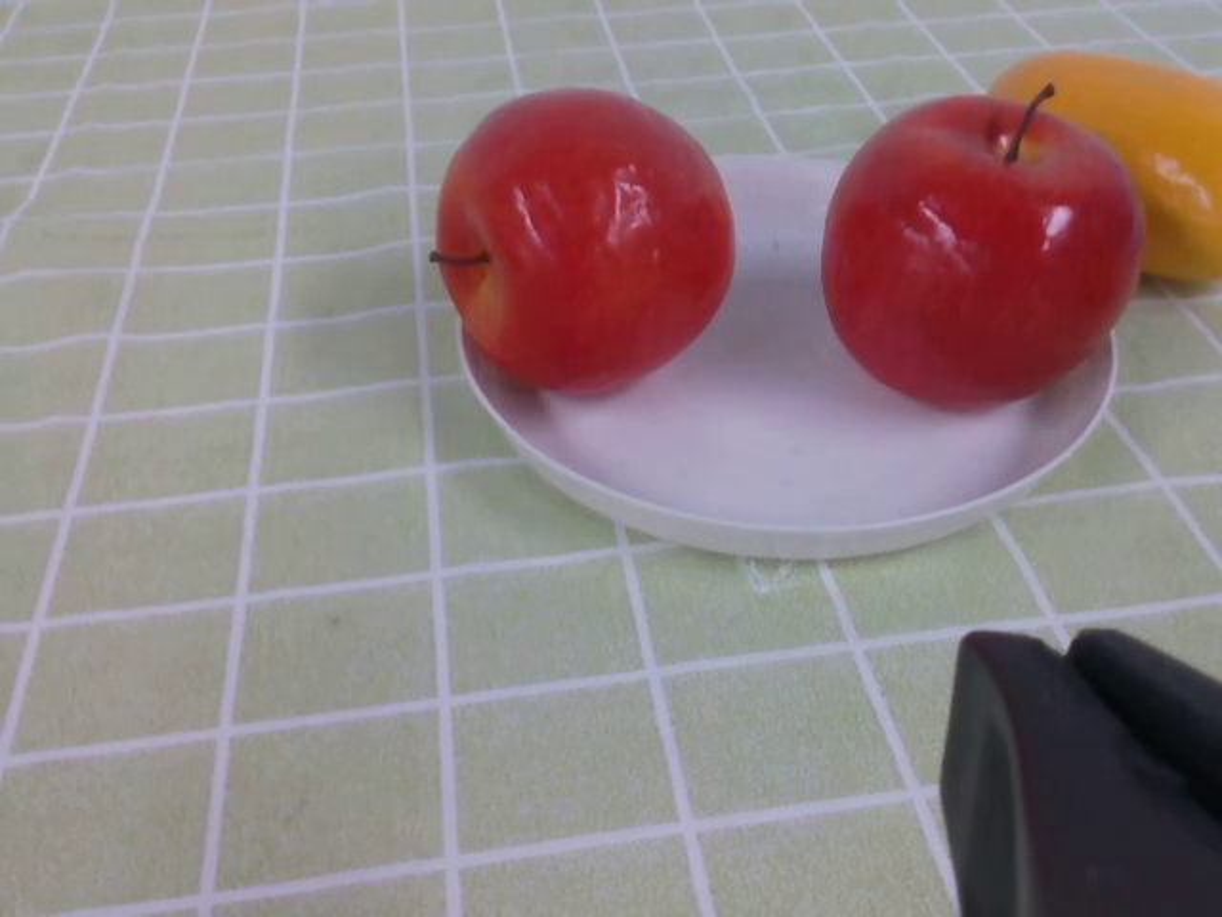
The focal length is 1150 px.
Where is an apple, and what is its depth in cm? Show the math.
Location: (583, 256)
Opposite edges: (515, 98), (651, 370)
Size in the image = √((651 - 515)² + (370 - 98)²) = 304 px
True size ≈ 7.9 cm
Depth = focal length · true size / size in the image = 1150 · 7.9 / 304 = 29.9 cm
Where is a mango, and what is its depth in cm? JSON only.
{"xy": [1156, 113], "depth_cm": 36.3}
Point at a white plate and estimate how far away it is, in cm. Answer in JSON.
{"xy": [757, 447], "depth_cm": 31.9}
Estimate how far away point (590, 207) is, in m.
0.28
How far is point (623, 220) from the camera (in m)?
0.28
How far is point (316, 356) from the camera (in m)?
0.36
